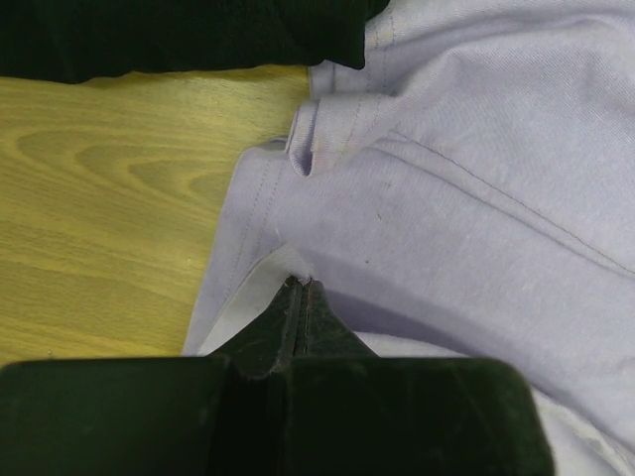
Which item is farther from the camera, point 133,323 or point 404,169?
point 133,323

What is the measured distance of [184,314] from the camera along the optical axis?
0.194 meters

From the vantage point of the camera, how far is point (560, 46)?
151 mm

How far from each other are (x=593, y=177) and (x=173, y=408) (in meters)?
0.197

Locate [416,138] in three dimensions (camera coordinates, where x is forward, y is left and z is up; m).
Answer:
(0.165, -0.041, 0.045)

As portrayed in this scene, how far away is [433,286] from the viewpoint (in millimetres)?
187

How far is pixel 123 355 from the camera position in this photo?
7.94 inches

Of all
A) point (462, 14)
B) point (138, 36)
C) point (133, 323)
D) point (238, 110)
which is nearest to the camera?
point (138, 36)

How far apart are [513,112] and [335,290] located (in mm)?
110

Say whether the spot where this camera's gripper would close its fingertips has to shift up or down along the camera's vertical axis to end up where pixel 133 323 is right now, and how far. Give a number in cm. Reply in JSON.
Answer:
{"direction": "down", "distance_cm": 2.4}

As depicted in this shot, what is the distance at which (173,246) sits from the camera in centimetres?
18.3

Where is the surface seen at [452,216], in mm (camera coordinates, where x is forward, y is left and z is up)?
(177, -61, 12)

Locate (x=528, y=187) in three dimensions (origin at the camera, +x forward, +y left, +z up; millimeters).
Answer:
(172, -93, 25)

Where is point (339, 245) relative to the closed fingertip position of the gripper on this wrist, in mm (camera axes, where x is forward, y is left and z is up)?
(32, -15, 15)

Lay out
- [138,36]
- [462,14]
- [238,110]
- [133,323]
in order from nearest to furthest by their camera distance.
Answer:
[138,36] → [462,14] → [238,110] → [133,323]

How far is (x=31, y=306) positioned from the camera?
0.635 feet

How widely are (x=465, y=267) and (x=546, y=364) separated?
7.3 centimetres

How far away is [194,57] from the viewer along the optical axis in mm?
119

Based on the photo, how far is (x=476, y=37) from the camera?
5.84 inches

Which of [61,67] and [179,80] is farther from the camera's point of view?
[179,80]

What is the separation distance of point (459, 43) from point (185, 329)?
17.9cm

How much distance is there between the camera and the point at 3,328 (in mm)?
198

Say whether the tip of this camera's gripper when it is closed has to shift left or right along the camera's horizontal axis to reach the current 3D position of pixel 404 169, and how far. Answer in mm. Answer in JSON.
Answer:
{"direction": "right", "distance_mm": 43}

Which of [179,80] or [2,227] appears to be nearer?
[179,80]

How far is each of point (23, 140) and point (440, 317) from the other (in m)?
0.208

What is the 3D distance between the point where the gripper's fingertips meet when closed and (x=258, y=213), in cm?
4.6
